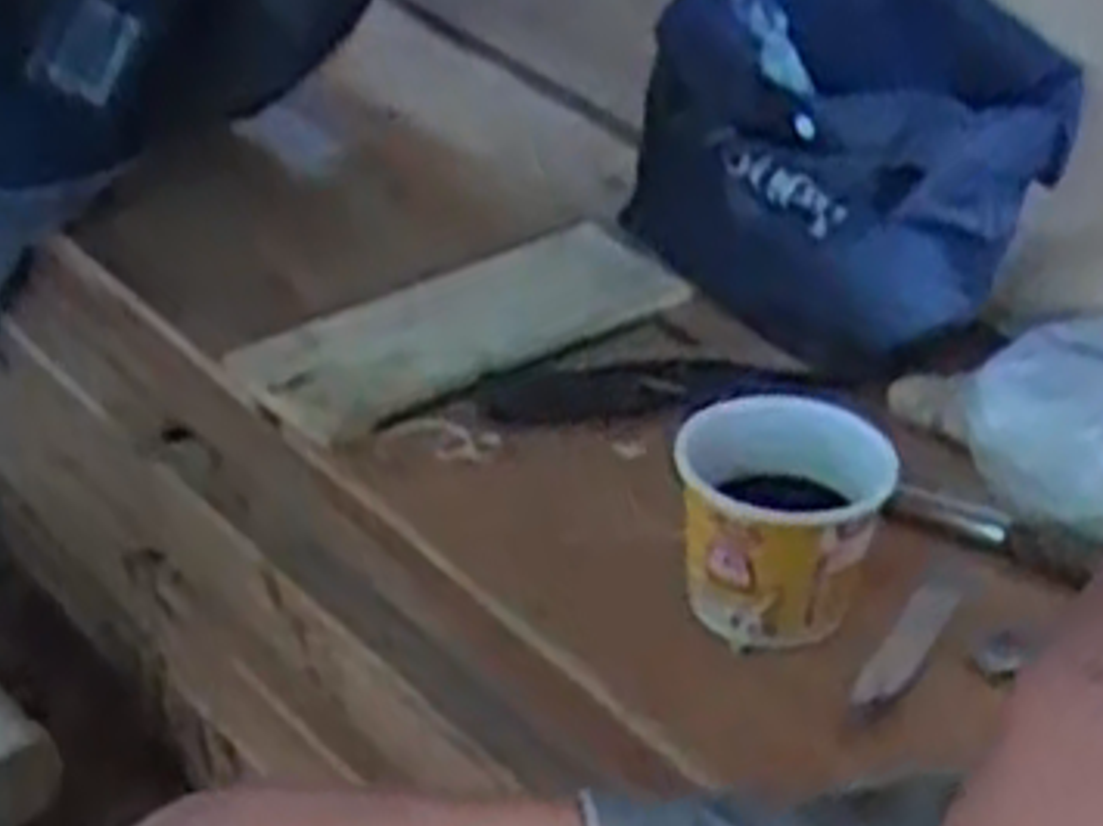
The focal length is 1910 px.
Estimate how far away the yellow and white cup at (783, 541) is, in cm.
83.2
